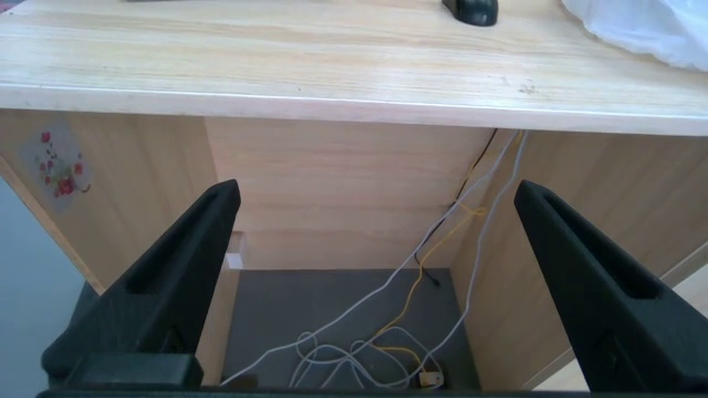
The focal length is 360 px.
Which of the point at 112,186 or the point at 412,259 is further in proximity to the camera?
the point at 412,259

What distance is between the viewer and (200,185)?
76.0cm

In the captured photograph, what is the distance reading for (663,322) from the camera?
0.251 feet

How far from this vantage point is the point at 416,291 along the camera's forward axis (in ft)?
3.818

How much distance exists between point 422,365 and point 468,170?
0.560m

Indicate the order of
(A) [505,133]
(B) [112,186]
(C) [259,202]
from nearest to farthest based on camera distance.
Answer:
(B) [112,186] < (A) [505,133] < (C) [259,202]

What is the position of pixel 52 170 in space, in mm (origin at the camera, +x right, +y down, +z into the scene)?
(-288, -36, 354)

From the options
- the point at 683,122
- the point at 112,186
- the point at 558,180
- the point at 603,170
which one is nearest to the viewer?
the point at 683,122

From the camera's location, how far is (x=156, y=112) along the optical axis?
11.04 inches

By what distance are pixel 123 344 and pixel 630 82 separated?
0.438m

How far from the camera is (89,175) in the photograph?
407 mm

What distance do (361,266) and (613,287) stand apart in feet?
3.728

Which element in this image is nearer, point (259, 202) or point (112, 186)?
point (112, 186)

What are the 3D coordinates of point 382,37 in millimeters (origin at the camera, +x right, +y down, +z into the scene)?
(31, -167, 356)

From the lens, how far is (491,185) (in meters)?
0.951

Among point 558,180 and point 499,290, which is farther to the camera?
point 499,290

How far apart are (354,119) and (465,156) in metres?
0.655

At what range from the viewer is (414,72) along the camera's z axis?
0.320 m

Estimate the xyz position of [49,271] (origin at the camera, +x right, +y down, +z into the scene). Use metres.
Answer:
(-0.853, 0.180, 1.038)

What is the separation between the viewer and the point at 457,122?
1.005 feet

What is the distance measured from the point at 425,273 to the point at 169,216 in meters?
0.831

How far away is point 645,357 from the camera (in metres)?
0.074

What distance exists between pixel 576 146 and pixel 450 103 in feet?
1.647
